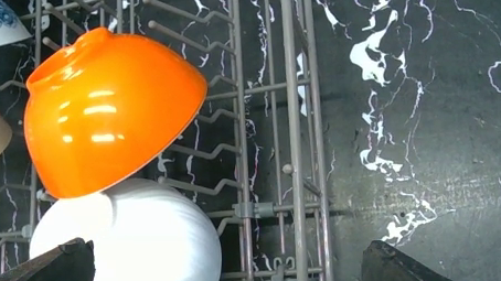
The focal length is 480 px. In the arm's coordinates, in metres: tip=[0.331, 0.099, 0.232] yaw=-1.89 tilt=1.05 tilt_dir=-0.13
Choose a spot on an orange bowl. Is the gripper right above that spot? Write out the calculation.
Orange bowl: at (116, 90)
Where the gripper would land: (328, 258)
Offset right in the image: about -0.085 m
Offset up in the image: about 0.087 m
Image right, in the arm's axes = (cos(yaw), sin(yaw)) = (cos(-1.89), sin(-1.89)) = (-0.314, -0.949)
Image up, in the arm's axes = (-sin(yaw), cos(yaw)) = (0.949, -0.314)
Move = offset right * image right + offset up * image up = -0.085 * (-0.314, -0.949) + 0.087 * (0.949, -0.314) = (0.109, 0.053) m
Goal = tip + move = (0.331, 0.099) + (0.109, 0.053) = (0.440, 0.152) m
Distance to move = sqrt(0.109^2 + 0.053^2) = 0.121 m
Lined up (within 0.02 m)? 0.121 >= 0.02, so no
